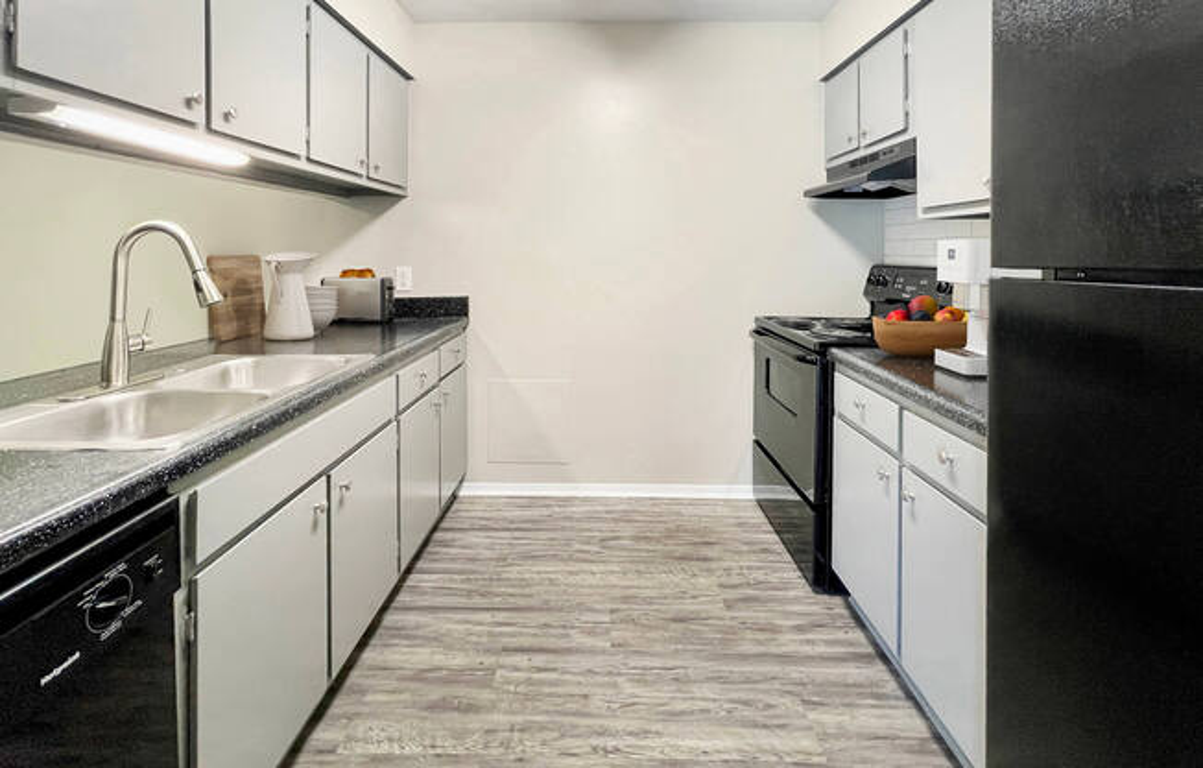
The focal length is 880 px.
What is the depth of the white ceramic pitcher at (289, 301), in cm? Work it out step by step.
Edges: (289, 251), (289, 341)
Actual size ≈ 31.4 cm
Size in pixels = 341 − 251 = 90 px
Depth = focal length × actual size / size in pixels = 880 × 31.4 / 90 = 307.0 cm
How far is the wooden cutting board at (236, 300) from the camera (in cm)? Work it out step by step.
Edges: (235, 254), (238, 340)
Actual size ≈ 30.3 cm
Size in pixels = √((238 − 235)² + (340 − 254)²) = 86 px
Depth = focal length × actual size / size in pixels = 880 × 30.3 / 86 = 310.0 cm
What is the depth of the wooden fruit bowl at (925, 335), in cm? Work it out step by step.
Edges: (873, 336), (966, 340)
Actual size ≈ 28.4 cm
Size in pixels = √((966 − 873)² + (340 − 336)²) = 93 px
Depth = focal length × actual size / size in pixels = 880 × 28.4 / 93 = 268.7 cm
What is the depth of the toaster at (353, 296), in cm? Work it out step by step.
Edges: (321, 284), (393, 283)
Actual size ≈ 31.0 cm
Size in pixels = √((393 − 321)² + (284 − 283)²) = 72 px
Depth = focal length × actual size / size in pixels = 880 × 31.0 / 72 = 378.9 cm
